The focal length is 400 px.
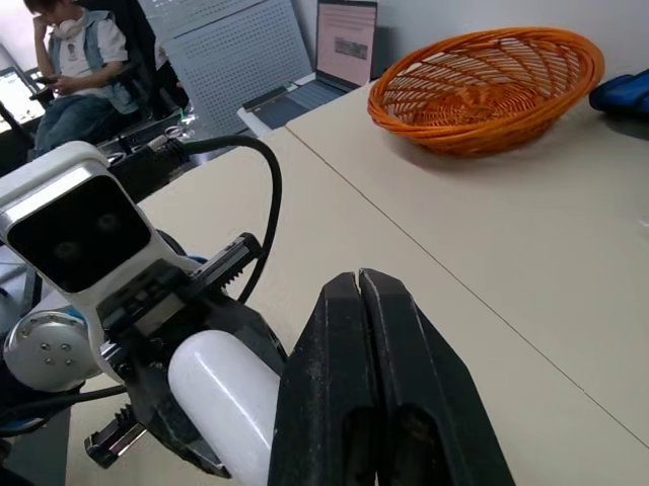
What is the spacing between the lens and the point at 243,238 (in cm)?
19.1

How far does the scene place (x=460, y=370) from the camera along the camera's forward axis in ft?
0.213

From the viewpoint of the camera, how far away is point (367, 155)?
0.591 meters

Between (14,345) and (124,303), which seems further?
(14,345)

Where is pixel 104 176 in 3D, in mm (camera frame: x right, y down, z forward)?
(-86, -26, 151)

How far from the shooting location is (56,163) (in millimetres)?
150

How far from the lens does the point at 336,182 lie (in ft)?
1.841

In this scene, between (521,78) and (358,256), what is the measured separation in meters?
0.373

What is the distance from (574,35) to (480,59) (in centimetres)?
13.2

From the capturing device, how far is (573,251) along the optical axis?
1.242 ft

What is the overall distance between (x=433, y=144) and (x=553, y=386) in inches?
12.58

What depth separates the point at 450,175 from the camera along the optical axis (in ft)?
1.660

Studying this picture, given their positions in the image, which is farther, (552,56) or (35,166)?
(552,56)

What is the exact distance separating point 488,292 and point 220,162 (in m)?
0.509

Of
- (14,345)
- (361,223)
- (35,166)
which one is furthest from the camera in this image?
(361,223)

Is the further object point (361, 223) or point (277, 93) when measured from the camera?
point (277, 93)

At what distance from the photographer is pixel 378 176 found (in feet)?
1.785

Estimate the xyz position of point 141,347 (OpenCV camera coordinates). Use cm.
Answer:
(-8.2, 4.6, 17.3)

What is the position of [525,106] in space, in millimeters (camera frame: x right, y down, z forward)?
(270, -186, 531)

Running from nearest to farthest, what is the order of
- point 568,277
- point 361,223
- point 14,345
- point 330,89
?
point 14,345
point 568,277
point 361,223
point 330,89

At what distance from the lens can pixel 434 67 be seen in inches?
24.70

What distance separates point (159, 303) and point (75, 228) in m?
0.046
